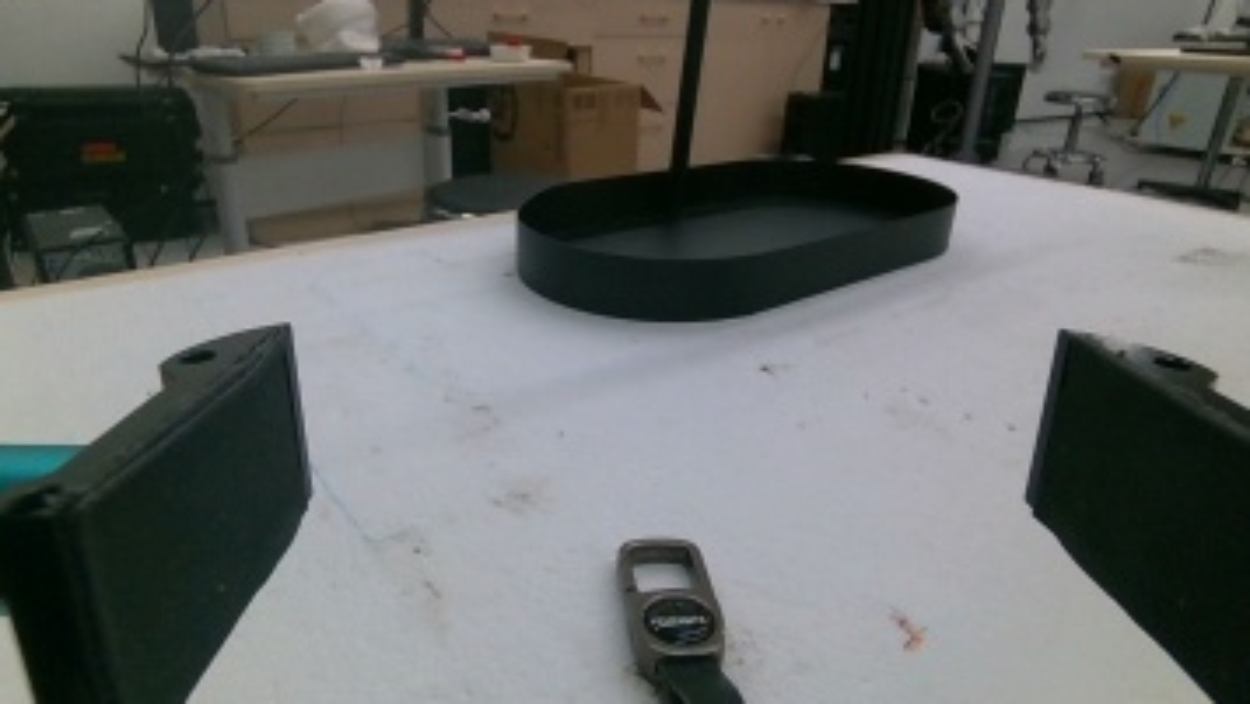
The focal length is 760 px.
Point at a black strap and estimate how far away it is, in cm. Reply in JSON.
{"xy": [702, 695], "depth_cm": 14.7}
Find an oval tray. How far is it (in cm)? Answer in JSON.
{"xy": [702, 225], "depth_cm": 49.4}
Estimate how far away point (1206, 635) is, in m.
0.07
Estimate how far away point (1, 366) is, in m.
0.29
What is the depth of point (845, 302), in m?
0.38
